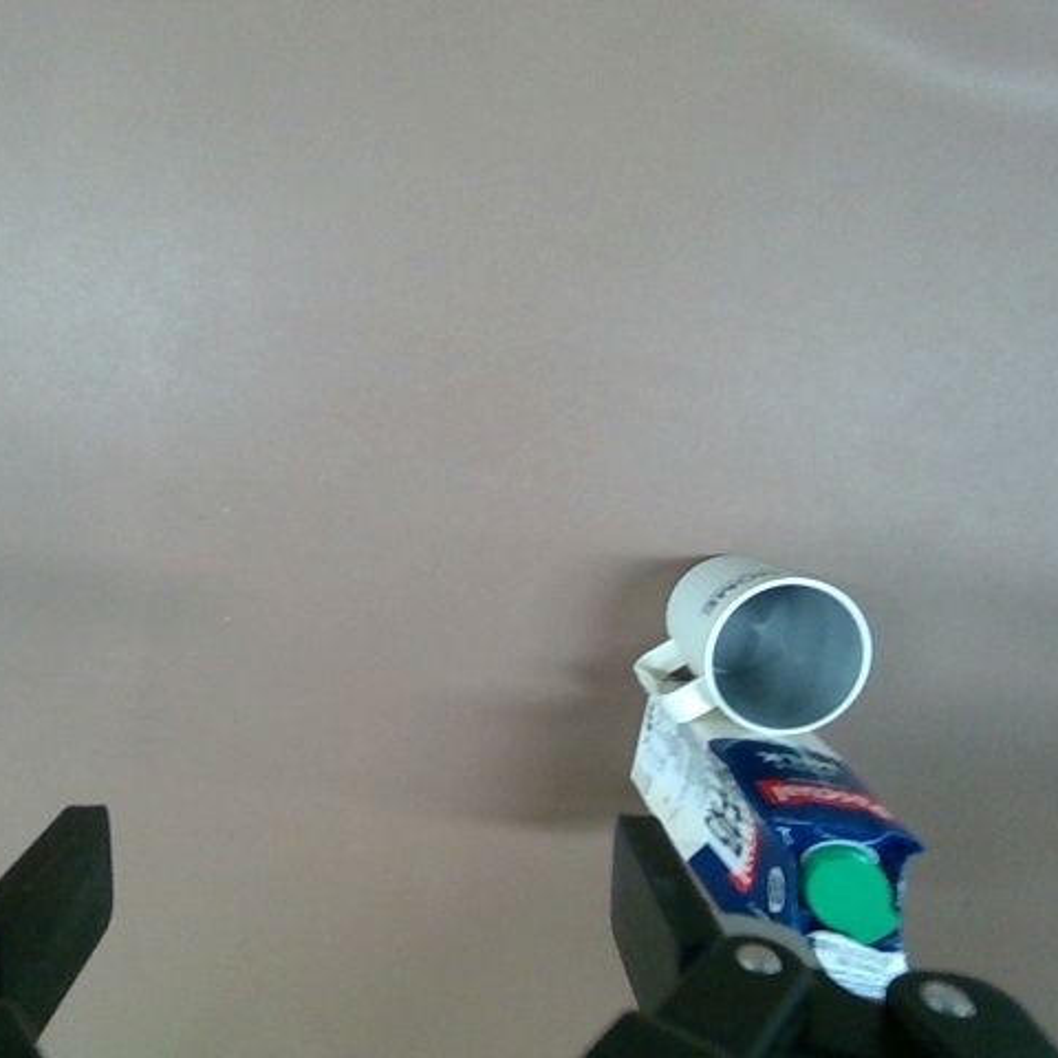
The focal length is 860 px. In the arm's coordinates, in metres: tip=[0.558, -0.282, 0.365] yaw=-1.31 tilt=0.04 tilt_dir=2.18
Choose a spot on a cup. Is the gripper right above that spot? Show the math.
Cup: at (770, 640)
Going straight down, the gripper lands at: (423, 579)
Offset right in the image ≈ 0.209 m
Offset up in the image ≈ -0.039 m
Image right, in the arm's axes = (cos(yaw), sin(yaw)) = (cos(-1.31), sin(-1.31)) = (0.258, -0.966)
Image up, in the arm's axes = (-sin(yaw), cos(yaw)) = (0.966, 0.258)
Move = offset right × image right + offset up × image up = 0.209 × (0.258, -0.966) + (-0.039) × (0.966, 0.258) = (0.016, -0.212) m
Goal = tip + move = (0.558, -0.282) + (0.016, -0.212) = (0.574, -0.494) m
Length of the move = √(0.016² + (-0.212)²) = 0.213 m
Lined up (within 0.02 m)? 0.213 ≥ 0.02, so no
